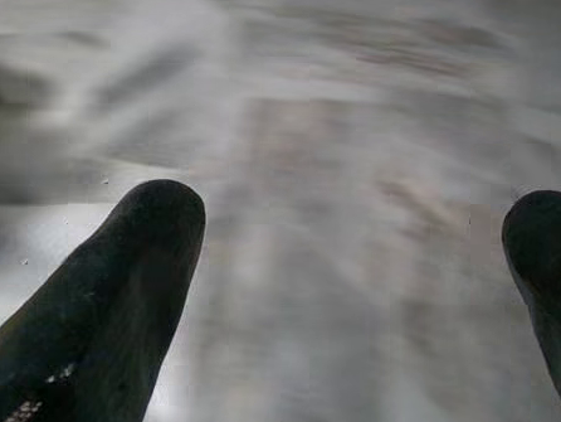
Input: Which has the larger distance to the camera, the surface at [302, 352] or the surface at [140, 155]?
Output: The surface at [140, 155]
Input: Of the two, the surface at [234, 190] and the surface at [103, 273], which one is farther back?
Output: The surface at [234, 190]
Input: Checking: how far is the surface at [170, 166] from my camera right now?
Output: 104.9 cm
Input: How far is the surface at [103, 273] located from the surface at [302, 352]?
Output: 81.0 cm
Input: Distance of the surface at [252, 163] relative to the surface at [170, 166]?
Output: 16.6 cm
Input: How far off is the surface at [252, 163] from whoever took this picture?
Output: 105.9 cm
Input: Let me know the depth of the surface at [257, 164].
Output: 105.7 cm
Input: What is the true 3D distance from the surface at [257, 164] to the surface at [234, 190]?
Output: 8.4 cm
